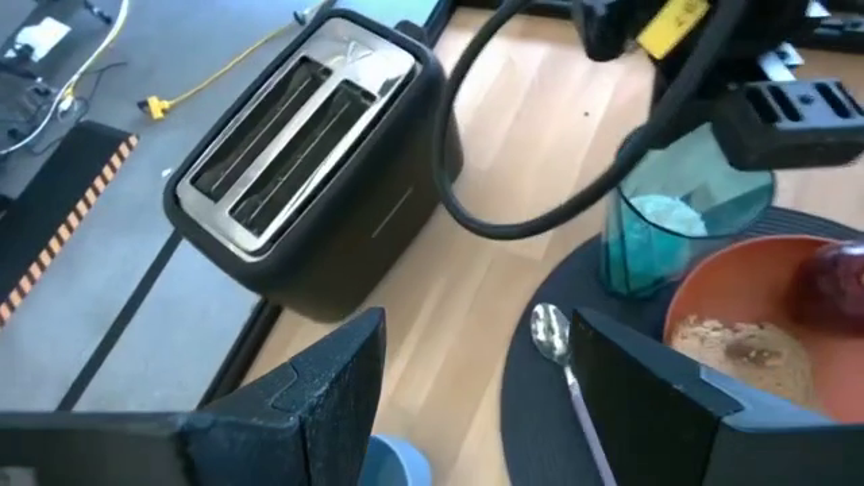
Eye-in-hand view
Input: What's the toaster at (301, 196)'s width?
A) 227 millimeters
B) 124 millimeters
Output: A) 227 millimeters
Input: Check which of the light blue plastic cup at (394, 463) and the metal spoon at (550, 323) is farther from the camera.
A) the metal spoon
B) the light blue plastic cup
Output: A) the metal spoon
